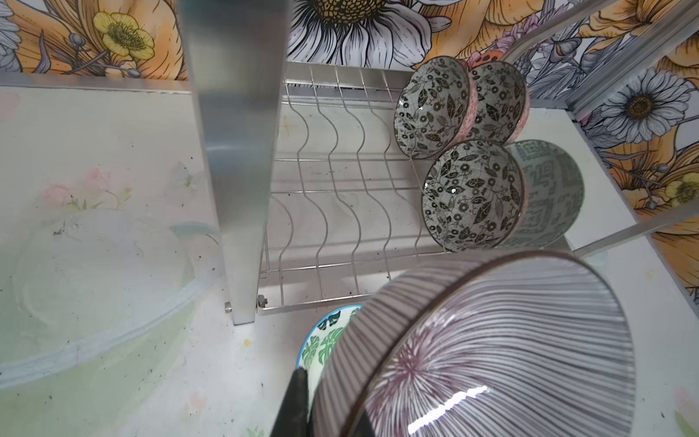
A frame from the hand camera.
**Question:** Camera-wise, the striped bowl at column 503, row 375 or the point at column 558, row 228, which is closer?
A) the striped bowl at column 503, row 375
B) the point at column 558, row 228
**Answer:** A

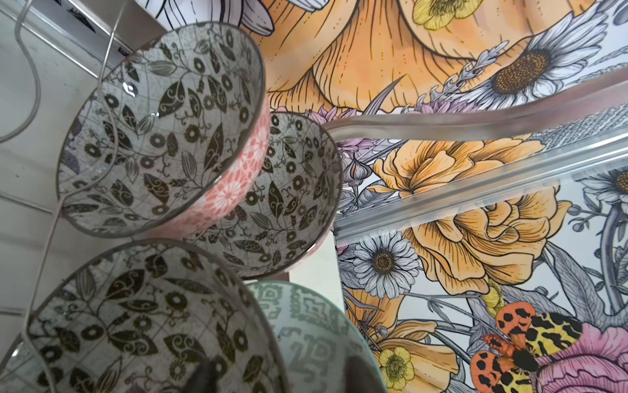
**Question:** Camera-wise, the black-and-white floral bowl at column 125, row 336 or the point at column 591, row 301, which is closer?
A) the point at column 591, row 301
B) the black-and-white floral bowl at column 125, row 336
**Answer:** B

